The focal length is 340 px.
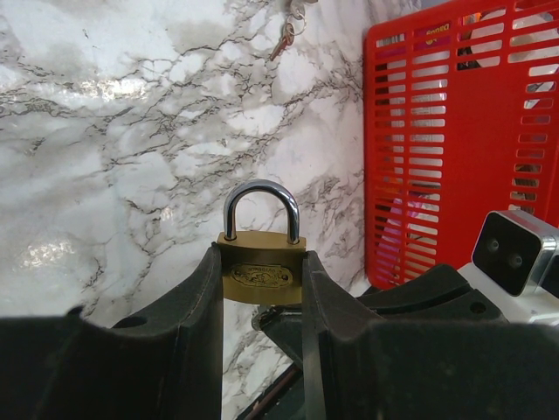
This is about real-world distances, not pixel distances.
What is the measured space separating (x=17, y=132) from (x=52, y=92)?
28 mm

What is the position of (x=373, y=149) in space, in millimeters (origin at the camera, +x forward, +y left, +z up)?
(475, -127, 90)

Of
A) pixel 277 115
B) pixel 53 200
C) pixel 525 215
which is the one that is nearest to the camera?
pixel 53 200

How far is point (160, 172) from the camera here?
239 millimetres

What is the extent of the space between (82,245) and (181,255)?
7.4 centimetres

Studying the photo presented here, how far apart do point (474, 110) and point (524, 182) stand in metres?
0.094

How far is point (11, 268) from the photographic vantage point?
177 millimetres

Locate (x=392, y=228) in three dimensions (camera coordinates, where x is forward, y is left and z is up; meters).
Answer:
(0.496, -0.161, -0.021)

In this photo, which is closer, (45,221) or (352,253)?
(45,221)

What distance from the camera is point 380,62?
43.0 centimetres

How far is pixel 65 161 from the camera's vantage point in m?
0.190

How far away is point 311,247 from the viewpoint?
41.5 centimetres

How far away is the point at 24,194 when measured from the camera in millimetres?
177

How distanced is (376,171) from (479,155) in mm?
137

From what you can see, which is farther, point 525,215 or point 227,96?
point 227,96

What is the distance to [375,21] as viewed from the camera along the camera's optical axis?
18.26 inches

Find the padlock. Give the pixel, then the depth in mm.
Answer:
(260, 276), 110 mm

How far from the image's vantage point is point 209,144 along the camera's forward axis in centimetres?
26.9
